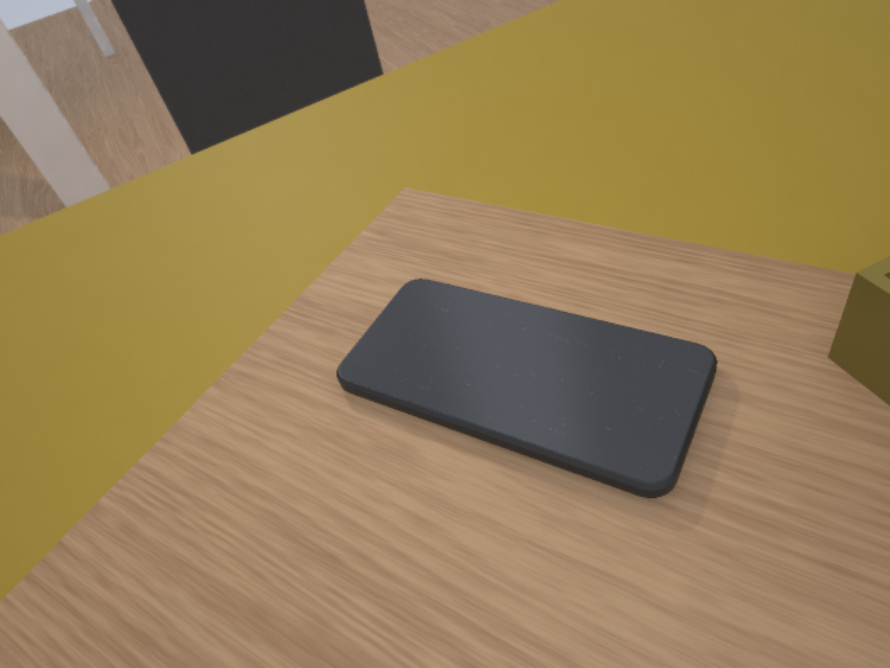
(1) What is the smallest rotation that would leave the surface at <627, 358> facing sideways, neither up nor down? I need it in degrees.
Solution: 90°
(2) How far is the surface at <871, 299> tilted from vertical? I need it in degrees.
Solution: 0°
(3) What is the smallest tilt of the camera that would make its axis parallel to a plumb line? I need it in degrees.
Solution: 45°
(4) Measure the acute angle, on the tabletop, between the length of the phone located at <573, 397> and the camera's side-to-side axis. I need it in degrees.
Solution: 30°
